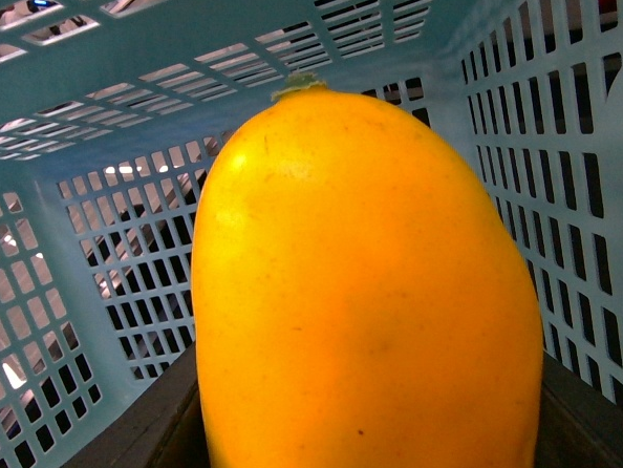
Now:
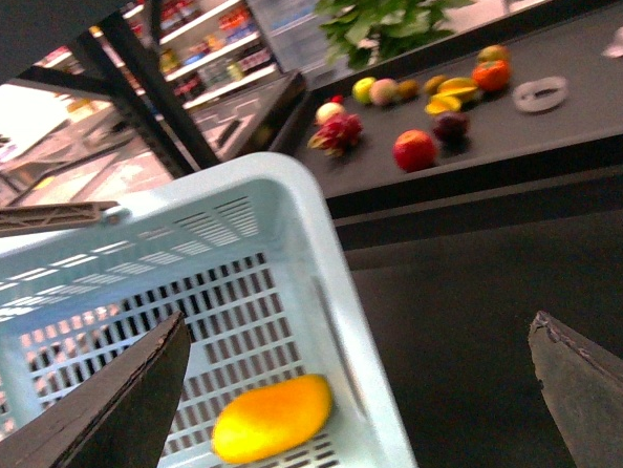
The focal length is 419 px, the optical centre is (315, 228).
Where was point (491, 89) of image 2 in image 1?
out of view
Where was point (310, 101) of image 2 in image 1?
out of view
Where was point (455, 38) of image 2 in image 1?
out of view
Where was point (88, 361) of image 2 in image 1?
[148, 231]
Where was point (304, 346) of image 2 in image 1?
hidden
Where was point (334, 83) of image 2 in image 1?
out of view
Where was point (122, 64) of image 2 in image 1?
out of view
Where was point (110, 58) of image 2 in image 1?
out of view
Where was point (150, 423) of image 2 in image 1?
on the gripper
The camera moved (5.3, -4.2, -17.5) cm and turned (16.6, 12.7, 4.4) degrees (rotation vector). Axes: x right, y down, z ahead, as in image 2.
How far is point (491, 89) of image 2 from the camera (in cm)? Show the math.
In image 1: out of view, so can't triangulate
Depth by eye: about 105.6 cm
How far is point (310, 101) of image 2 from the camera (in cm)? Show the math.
In image 1: out of view, so can't triangulate
Depth by eye: about 147.1 cm
